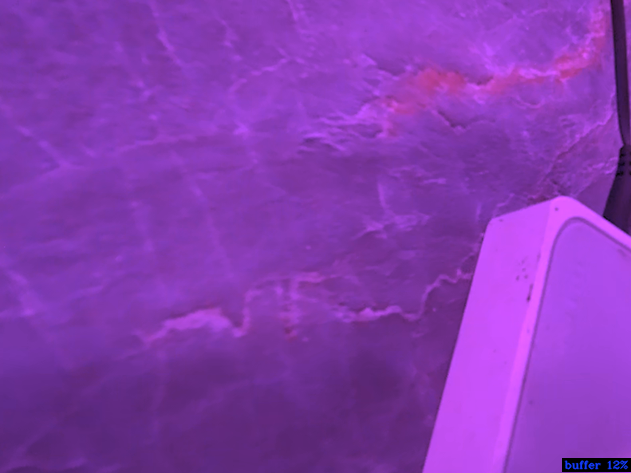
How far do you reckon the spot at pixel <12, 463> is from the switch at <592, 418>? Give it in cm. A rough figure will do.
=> 9 cm
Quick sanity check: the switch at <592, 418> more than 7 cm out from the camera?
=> yep
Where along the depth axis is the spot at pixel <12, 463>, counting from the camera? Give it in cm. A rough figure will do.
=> 9 cm
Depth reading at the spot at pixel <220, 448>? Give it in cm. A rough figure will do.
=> 10 cm
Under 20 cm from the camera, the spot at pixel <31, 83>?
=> yep
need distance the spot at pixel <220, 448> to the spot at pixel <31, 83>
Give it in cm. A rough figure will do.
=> 6 cm
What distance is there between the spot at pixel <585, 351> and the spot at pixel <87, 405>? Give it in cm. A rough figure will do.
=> 8 cm
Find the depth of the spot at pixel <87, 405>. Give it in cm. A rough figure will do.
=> 9 cm
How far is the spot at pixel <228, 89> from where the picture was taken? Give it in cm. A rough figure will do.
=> 11 cm
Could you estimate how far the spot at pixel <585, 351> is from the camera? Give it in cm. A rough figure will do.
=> 9 cm
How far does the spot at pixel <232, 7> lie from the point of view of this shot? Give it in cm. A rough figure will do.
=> 11 cm
